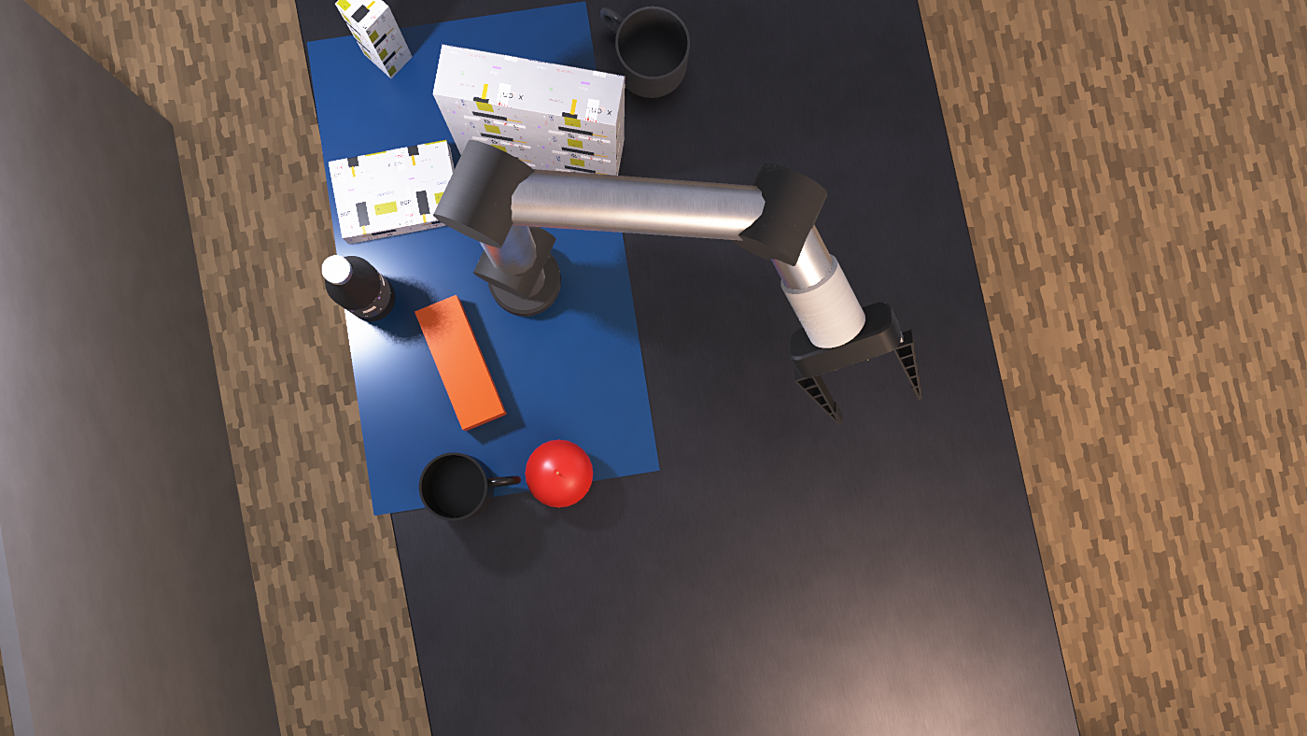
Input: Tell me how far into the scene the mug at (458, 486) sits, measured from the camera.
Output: Around 1.81 meters
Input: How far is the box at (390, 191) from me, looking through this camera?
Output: Around 1.80 meters
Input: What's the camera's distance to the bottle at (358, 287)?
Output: Around 1.66 meters
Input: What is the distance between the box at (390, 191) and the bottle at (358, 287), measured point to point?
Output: Around 0.19 meters
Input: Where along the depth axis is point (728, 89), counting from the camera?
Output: Around 1.87 meters
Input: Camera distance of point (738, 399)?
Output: Around 1.84 meters
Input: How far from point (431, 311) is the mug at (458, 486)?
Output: Around 0.22 meters
